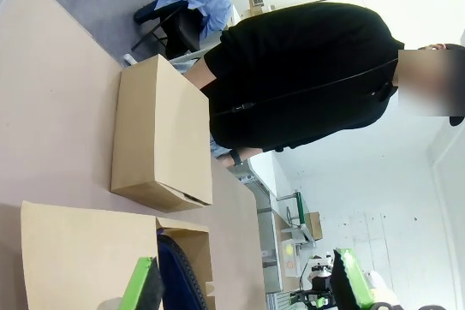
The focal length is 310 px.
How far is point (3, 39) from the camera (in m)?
0.276
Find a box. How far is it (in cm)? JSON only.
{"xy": [161, 171], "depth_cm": 45.0}
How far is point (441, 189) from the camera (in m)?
3.330
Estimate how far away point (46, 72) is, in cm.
35.2
